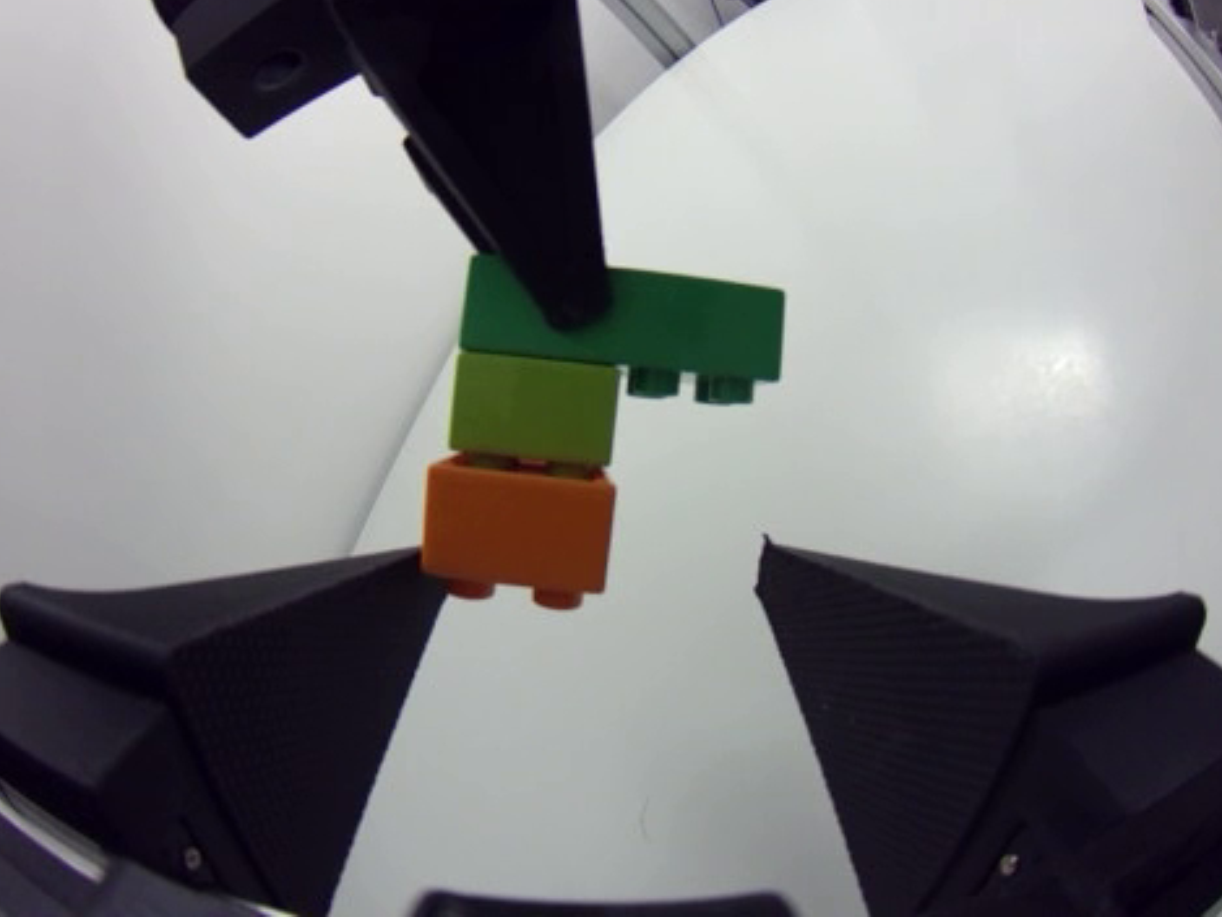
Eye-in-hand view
Compute the real length of the lime-green brick at (535, 407).
29 mm
Compute the real length of the orange duplo brick at (517, 524).
32 mm
will need to grip the lime-green brick at (535, 407), how wide is it
18 mm
What's the depth to the lime-green brick at (535, 407)?
108 mm
How far should the jaws open to grab the orange duplo brick at (517, 524)?
20 mm
What's the straight distance from the orange duplo brick at (517, 524) over to the lime-green brick at (535, 407)?
22 mm
